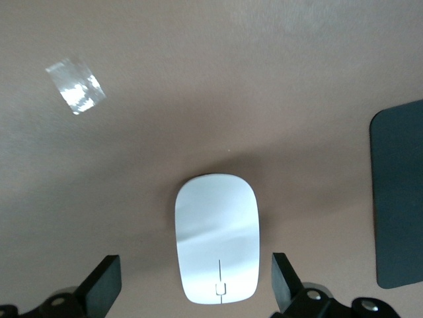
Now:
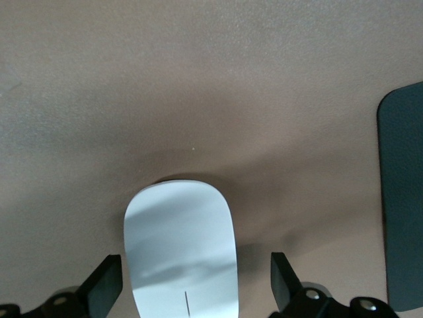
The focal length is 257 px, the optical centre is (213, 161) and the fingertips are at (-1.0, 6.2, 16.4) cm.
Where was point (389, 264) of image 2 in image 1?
[378, 249]
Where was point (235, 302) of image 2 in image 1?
[257, 257]
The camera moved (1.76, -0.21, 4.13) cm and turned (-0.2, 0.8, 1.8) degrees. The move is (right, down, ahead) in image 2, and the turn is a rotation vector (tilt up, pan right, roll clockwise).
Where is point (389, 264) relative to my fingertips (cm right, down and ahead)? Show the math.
In image 1: (378, 249)
Lens distortion: small
Corrected for the turn = (378, 249) rotated by (0.2, -0.8, -1.8) degrees = (375, 242)
Shift in y = 242 - 264 = -22 px
Pixels from centre = 242 - 161 = 81 px
Depth = (focal length · move down - pixels from centre · move ahead) / shift = (257 · (-0.21) - 81 · 4.13) / (-22) = (-53.97 - 334.53) / (-22) = -388.5 / (-22) = 17.7 cm
Right of the camera ≈ 12.3 cm
Down from the camera ≈ 7.2 cm
Offset = (right, down, depth) - fingertips = (12.3, 7.2, 17.7) - (-1.0, 6.2, 16.4) = (13.3, 1.0, 1.3) cm
Would the fingertips close on that exact spot? no
